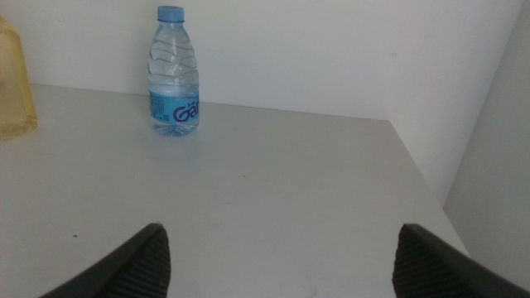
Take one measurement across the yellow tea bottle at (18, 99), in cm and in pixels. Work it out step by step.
True size ≈ 12.6 cm
Endpoints: (18, 35), (18, 135)
Apparent size = 135 − 35 = 100 px
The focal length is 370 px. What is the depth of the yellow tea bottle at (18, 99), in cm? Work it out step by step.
Depth = focal length × true size / apparent size = 370 × 12.6 / 100 = 46.6 cm
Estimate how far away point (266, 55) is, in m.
0.604
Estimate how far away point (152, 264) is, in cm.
10.3
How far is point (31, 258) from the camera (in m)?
0.300
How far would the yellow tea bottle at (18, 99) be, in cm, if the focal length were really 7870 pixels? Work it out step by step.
Depth = focal length × true size / apparent size = 7870 × 12.6 / 100 = 991.6 cm
